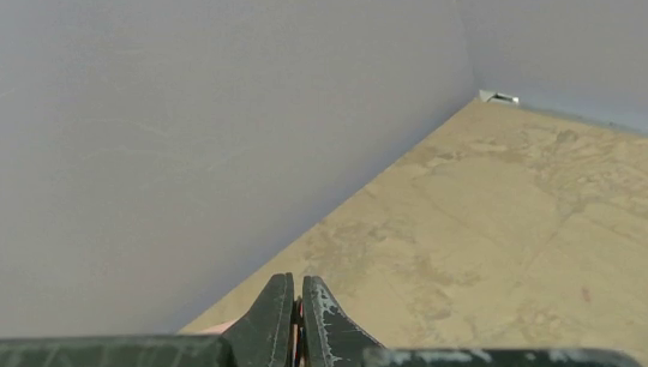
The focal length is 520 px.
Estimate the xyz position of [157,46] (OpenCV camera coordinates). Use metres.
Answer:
(-0.158, -0.131, 0.483)

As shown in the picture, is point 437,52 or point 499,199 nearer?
point 499,199

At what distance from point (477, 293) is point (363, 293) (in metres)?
0.106

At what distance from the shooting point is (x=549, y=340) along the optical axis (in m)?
0.391

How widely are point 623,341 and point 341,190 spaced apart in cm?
34.3

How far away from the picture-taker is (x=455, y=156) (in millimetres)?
606

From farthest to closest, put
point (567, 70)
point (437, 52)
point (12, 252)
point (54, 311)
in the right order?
point (437, 52) > point (567, 70) > point (54, 311) > point (12, 252)

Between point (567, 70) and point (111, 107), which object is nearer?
point (111, 107)

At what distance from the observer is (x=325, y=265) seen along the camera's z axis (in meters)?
0.545

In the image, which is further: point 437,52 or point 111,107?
point 437,52

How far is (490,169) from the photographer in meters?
0.564

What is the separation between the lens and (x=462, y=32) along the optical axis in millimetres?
669

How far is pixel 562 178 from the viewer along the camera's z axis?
513 millimetres

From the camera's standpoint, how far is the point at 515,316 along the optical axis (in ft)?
1.368

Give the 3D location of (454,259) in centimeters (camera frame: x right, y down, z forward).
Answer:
(11.9, 7.0, 48.7)

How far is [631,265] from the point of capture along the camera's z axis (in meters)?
0.412

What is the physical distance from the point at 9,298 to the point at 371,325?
0.339 meters

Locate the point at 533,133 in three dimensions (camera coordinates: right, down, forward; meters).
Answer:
(0.232, -0.056, 0.583)

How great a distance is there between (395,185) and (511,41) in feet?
0.723

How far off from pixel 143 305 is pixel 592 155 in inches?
19.10

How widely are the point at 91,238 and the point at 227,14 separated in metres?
0.258

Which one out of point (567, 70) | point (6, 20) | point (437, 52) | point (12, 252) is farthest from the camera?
point (437, 52)

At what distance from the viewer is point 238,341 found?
0.289 ft
